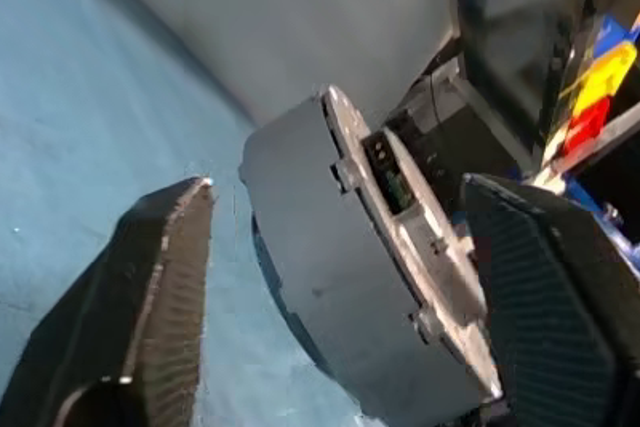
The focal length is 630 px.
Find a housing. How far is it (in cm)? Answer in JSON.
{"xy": [359, 263], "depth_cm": 11.9}
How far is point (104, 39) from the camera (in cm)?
46.4
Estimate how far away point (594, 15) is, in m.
0.76
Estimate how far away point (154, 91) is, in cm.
49.8
